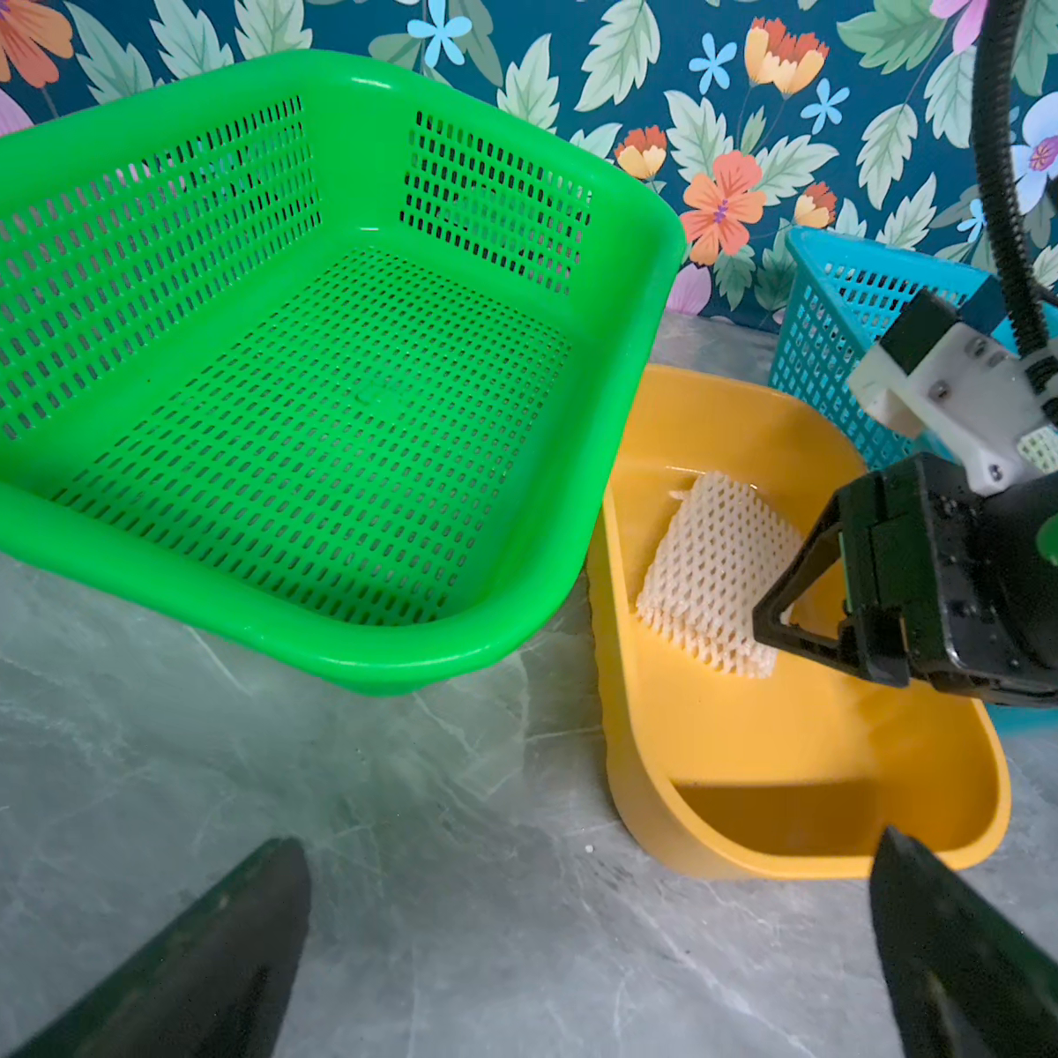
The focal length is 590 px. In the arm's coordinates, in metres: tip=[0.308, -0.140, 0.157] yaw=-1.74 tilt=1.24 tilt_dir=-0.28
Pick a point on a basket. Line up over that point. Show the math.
Basket: pixel (234, 339)
Where the gripper would land: (471, 999)
Error right in the image ≈ -0.181 m
Error up in the image ≈ 0.283 m
Image right, in the arm's axes = (cos(yaw), sin(yaw)) = (cos(-1.74), sin(-1.74)) = (-0.168, -0.986)
Image up, in the arm's axes = (-sin(yaw), cos(yaw)) = (0.986, -0.168)
Move = error right × image right + error up × image up = -0.181 × (-0.168, -0.986) + 0.283 × (0.986, -0.168) = (0.309, 0.131) m
Goal = tip + move = (0.308, -0.140) + (0.309, 0.131) = (0.617, -0.009) m
Distance to move = √(0.309² + 0.131²) = 0.336 m
Lined up to begin with (within 0.02 m)? 0.336 ≥ 0.02, so no
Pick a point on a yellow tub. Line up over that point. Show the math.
Yellow tub: pixel (763, 777)
Where the gripper would land: (471, 999)
Error right in the image ≈ 0.122 m
Error up in the image ≈ 0.082 m
Image right, in the arm's axes = (cos(yaw), sin(yaw)) = (cos(-1.74), sin(-1.74)) = (-0.168, -0.986)
Image up, in the arm's axes = (-sin(yaw), cos(yaw)) = (0.986, -0.168)
Move = error right × image right + error up × image up = 0.122 × (-0.168, -0.986) + 0.082 × (0.986, -0.168) = (0.060, -0.134) m
Goal = tip + move = (0.308, -0.140) + (0.060, -0.134) = (0.368, -0.274) m
Distance to move = √(0.060² + (-0.134)²) = 0.147 m
Lined up to begin with (within 0.02 m)? 0.147 ≥ 0.02, so no
